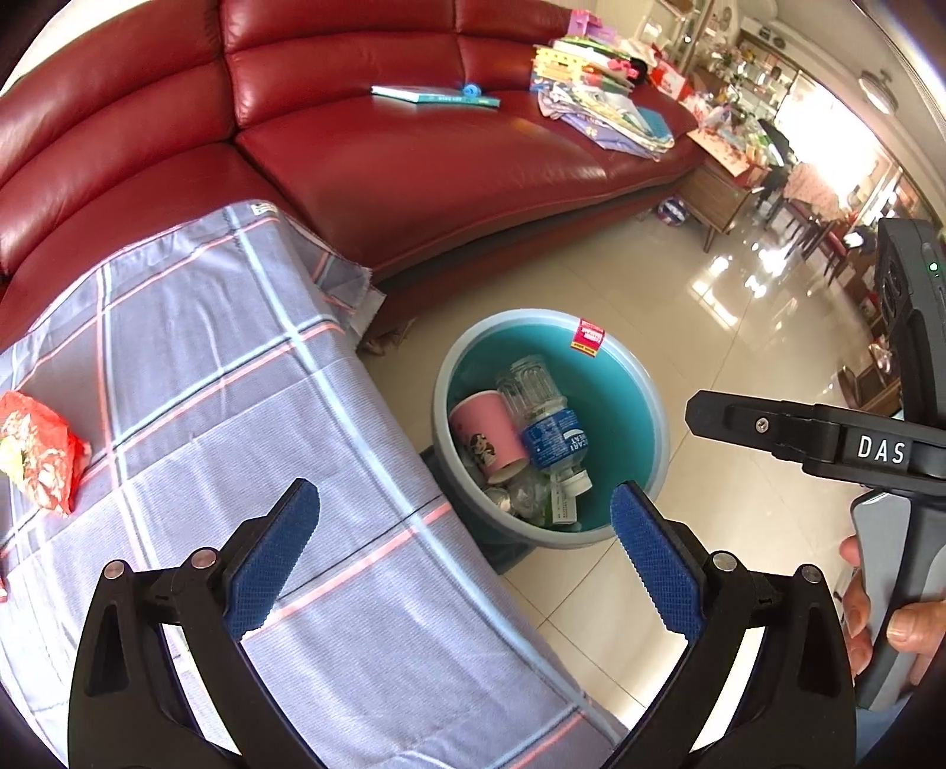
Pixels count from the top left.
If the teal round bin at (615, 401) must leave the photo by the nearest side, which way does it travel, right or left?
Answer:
Right.
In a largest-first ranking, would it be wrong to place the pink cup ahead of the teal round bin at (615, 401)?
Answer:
Yes.
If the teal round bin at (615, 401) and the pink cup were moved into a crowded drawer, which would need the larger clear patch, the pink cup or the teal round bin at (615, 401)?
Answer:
The teal round bin.
